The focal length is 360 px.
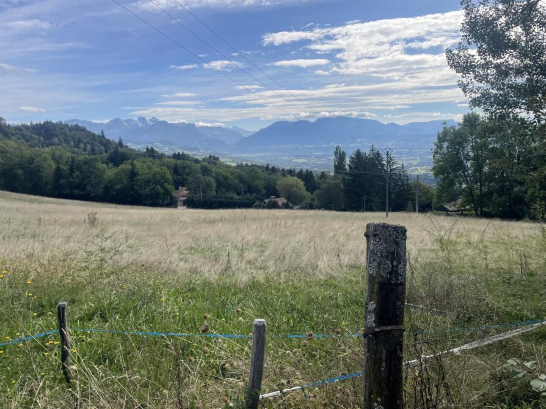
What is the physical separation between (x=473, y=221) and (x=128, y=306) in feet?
82.0

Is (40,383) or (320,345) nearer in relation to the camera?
(40,383)

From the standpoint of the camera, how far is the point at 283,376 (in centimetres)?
317

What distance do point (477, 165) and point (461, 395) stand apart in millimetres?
50080

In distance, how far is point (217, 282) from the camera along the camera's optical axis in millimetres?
6996

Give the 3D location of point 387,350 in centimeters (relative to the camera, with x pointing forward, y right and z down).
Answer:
(200, 63, 80)

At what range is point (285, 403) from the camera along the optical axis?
283 centimetres

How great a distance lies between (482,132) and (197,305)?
8589 mm

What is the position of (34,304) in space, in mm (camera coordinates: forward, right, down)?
(5285, -3477, 1463)

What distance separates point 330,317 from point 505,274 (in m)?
4.69

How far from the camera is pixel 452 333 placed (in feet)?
14.0

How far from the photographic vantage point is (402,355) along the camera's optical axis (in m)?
2.02

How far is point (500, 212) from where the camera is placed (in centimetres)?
4534

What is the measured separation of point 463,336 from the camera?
4191 millimetres

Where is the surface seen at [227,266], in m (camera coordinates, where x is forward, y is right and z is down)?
(8.54, -1.06, 1.46)

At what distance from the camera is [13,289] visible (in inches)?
227

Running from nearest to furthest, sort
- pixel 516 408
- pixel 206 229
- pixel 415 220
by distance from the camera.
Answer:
pixel 516 408
pixel 206 229
pixel 415 220

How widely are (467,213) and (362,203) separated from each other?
19982 millimetres

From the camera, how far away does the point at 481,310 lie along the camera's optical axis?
201 inches

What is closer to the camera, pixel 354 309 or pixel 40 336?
pixel 40 336

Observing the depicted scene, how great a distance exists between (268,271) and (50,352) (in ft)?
16.2

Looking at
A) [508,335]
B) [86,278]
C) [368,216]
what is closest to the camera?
[508,335]
